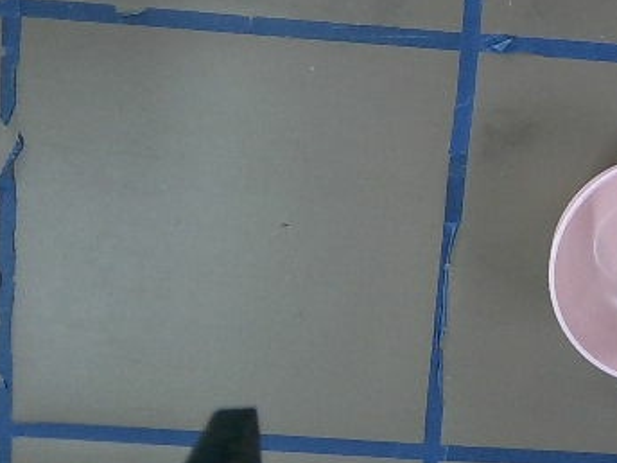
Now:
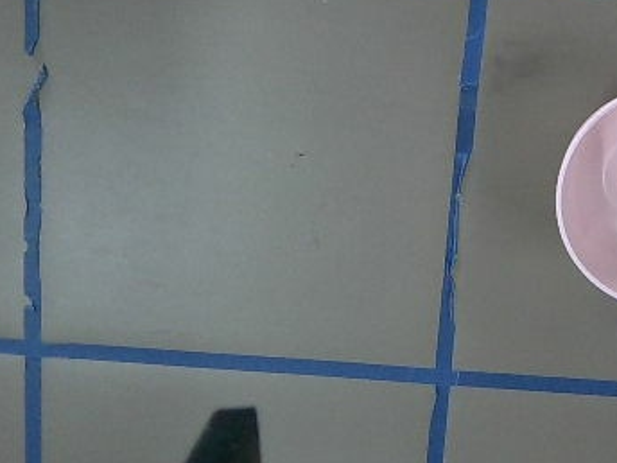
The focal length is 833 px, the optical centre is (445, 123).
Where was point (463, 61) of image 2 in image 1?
[452, 130]
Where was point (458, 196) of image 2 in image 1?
[447, 266]
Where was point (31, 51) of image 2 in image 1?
[7, 120]
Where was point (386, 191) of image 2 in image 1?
[373, 261]
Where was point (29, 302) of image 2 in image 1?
[0, 379]
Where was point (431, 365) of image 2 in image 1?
[419, 440]
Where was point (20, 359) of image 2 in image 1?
out of view
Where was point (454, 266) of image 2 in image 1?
[443, 338]
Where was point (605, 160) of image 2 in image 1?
[596, 229]
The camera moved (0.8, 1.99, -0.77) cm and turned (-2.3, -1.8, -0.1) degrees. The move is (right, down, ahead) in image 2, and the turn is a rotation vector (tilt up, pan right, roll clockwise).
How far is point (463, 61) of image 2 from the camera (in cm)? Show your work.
In image 1: (452, 130)
Lens distortion: small
Corrected for the turn = (452, 130) rotated by (2.3, 1.8, 0.1) degrees = (478, 97)
Shift in y = 97 − 61 = 36 px
Pixels from centre = 97 − 123 = -26 px
Depth = (focal length × move down − pixels from centre × move ahead) ÷ shift = (833 × 1.99 − (-26) × (-0.77)) ÷ 36 = (1657.67 − 20.02) ÷ 36 = 1637.65 ÷ 36 = 45.5 cm
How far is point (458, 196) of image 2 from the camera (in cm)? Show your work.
In image 1: (447, 266)
Lens distortion: small
Corrected for the turn = (447, 266) rotated by (2.3, 1.8, 0.1) degrees = (473, 232)
Shift in y = 232 − 196 = 36 px
Pixels from centre = 232 − 123 = 109 px
Depth = (focal length × move down − pixels from centre × move ahead) ÷ shift = (833 × 1.99 − 109 × (-0.77)) ÷ 36 = (1657.67 − (-83.93)) ÷ 36 = 1741.6 ÷ 36 = 48.4 cm
